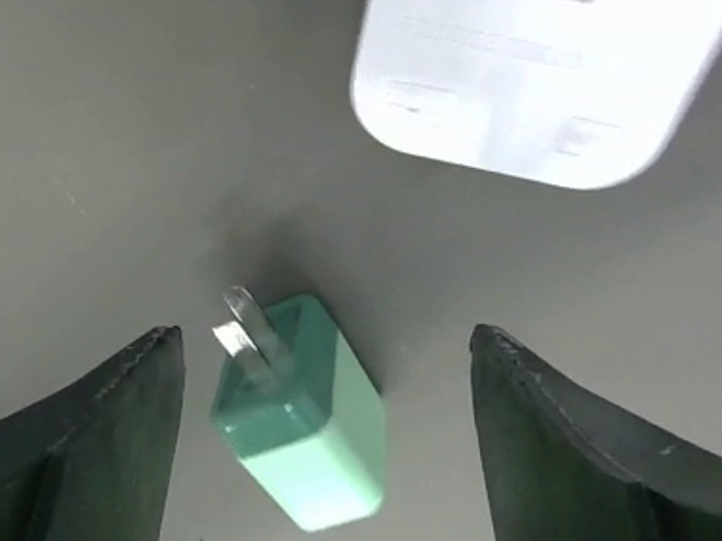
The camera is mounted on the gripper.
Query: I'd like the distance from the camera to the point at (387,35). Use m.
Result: I'd estimate 0.142m.
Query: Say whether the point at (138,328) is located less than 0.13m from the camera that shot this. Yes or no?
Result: No
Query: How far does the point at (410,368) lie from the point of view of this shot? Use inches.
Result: Somewhere near 8.4in.
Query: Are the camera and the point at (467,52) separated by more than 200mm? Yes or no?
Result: No
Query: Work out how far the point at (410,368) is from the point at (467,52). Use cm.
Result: They're about 9.9cm apart.
